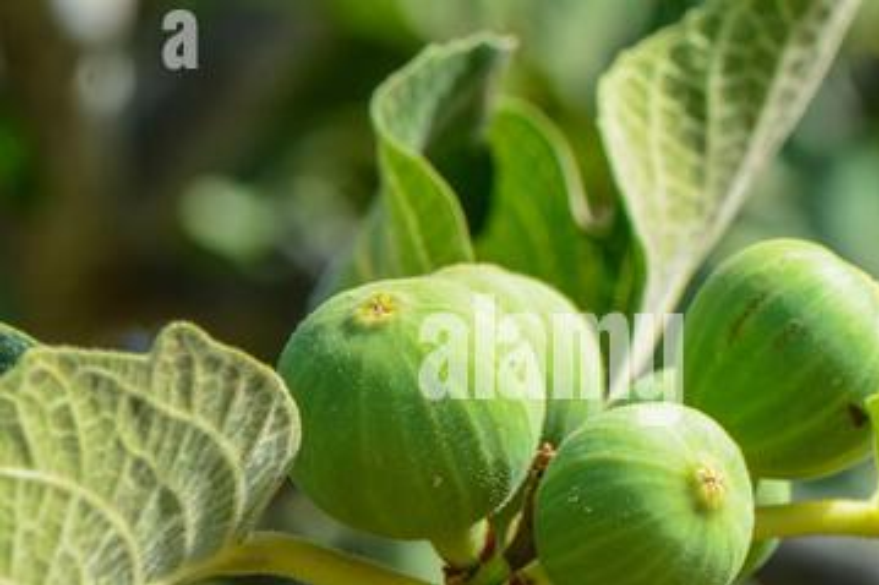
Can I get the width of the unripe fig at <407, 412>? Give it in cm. 3
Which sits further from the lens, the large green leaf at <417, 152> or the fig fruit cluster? large green leaf
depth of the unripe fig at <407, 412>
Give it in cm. 43
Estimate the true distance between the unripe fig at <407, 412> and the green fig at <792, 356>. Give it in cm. 6
